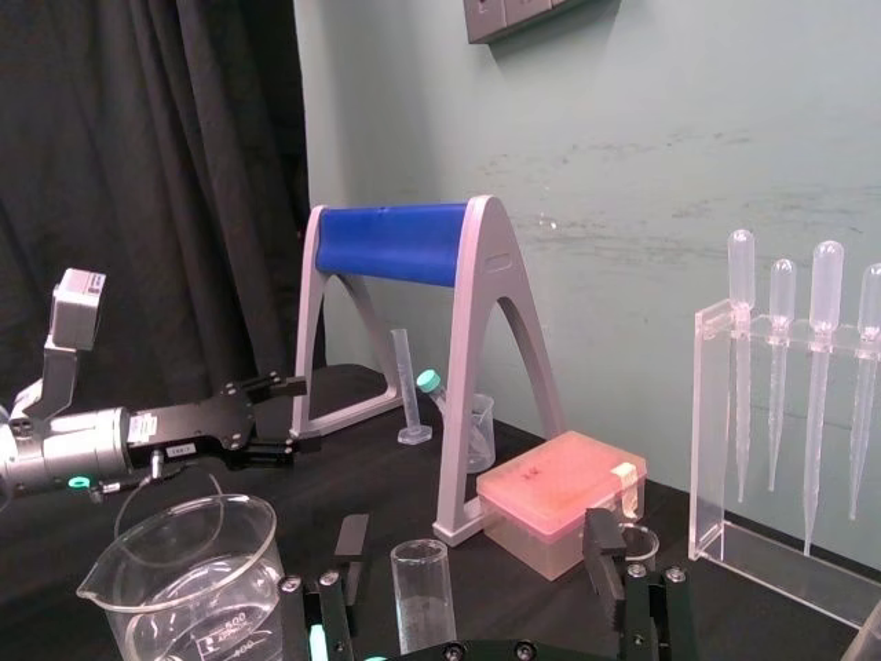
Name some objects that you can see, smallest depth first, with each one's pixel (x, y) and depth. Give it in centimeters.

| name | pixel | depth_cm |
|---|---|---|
| small plastic beaker | [421, 581] | 15.4 |
| plastic transfer pipette | [826, 280] | 30.8 |
| glass beaker | [196, 580] | 31.7 |
| plastic transfer pipette | [741, 243] | 33.0 |
| plastic transfer pipette | [782, 296] | 33.2 |
| small plastic beaker | [642, 543] | 36.6 |
| pink lidded plastic box | [534, 504] | 40.4 |
| clear acrylic pipette rack | [757, 537] | 40.8 |
| blue and white stand | [471, 248] | 41.7 |
| small plastic beaker | [482, 448] | 55.8 |
| clear graduated cylinder | [415, 433] | 64.1 |
| black curtain | [157, 148] | 105.9 |

